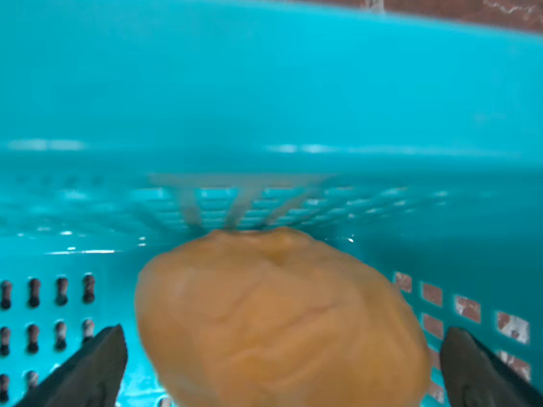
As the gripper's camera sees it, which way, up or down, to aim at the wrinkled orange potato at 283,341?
Up
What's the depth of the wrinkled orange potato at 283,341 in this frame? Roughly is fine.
8 cm
